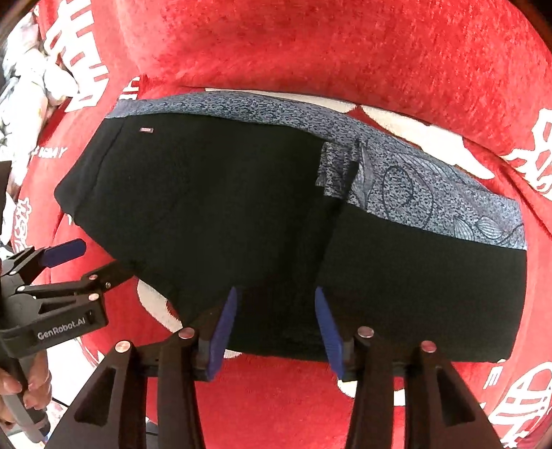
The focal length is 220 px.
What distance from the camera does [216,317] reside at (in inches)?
3.42

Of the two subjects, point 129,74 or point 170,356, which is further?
point 129,74

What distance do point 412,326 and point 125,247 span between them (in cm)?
24.9

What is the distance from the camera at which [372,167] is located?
136 millimetres

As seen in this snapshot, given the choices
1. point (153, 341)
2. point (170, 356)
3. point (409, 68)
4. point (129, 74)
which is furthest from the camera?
point (129, 74)

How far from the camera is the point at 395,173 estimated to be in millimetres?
140

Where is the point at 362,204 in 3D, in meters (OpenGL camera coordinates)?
(0.055, 0.013, -0.136)

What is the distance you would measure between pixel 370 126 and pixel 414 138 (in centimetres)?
5.3

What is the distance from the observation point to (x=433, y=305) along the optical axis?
119mm

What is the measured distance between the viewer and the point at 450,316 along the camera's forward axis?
114 mm

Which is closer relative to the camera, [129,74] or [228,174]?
[228,174]

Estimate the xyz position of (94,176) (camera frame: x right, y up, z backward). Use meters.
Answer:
(-0.217, 0.061, -0.197)

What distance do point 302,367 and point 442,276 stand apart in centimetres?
12.8

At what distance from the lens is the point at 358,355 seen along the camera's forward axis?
0.069 metres

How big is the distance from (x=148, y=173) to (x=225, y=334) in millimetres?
169

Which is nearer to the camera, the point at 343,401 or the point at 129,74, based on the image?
the point at 343,401

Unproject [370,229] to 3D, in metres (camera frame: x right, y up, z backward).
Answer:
(0.061, -0.003, -0.135)

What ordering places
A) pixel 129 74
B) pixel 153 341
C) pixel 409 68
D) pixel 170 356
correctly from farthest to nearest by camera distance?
pixel 129 74 → pixel 153 341 → pixel 409 68 → pixel 170 356

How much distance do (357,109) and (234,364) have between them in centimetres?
25.9

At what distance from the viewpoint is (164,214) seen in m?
0.177

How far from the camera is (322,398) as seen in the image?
0.466 feet

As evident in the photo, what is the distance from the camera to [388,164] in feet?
0.463

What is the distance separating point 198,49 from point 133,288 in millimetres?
266
